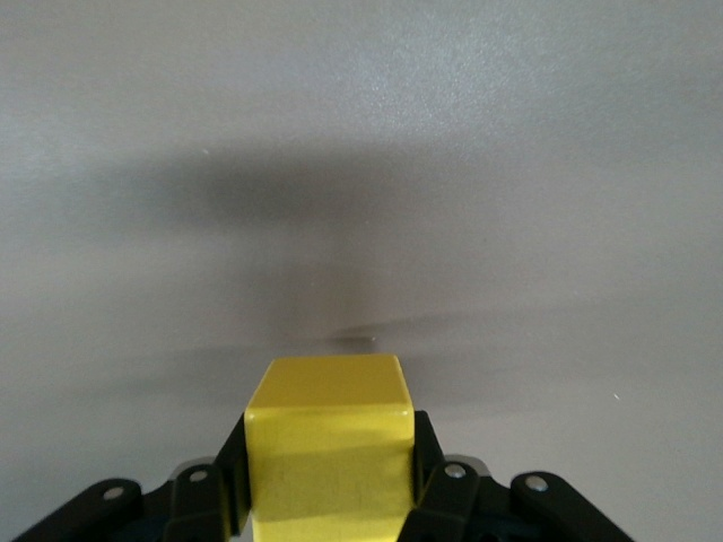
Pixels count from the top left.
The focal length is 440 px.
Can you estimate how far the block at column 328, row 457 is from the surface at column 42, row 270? That's roughly 6.0 inches.
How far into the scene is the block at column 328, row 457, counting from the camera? It's about 5.0 inches away.
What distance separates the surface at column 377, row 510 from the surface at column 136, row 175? Around 6.0 inches.
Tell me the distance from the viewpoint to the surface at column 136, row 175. Approximately 6.9 inches.
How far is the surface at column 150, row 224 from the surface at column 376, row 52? It comes to 4.5 inches.
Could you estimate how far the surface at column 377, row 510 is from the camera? Looks like 5.1 inches.
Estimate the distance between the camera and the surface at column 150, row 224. The camera is 7.1 inches from the surface at column 150, row 224.
